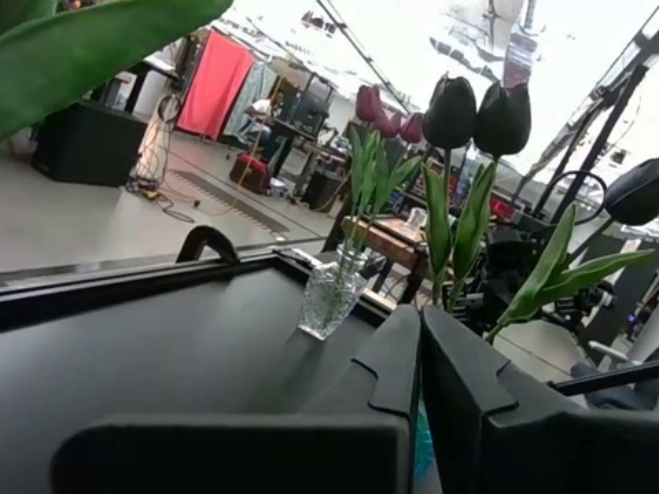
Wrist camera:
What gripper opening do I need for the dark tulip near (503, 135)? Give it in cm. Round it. about 3cm
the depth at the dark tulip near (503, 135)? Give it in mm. about 285mm
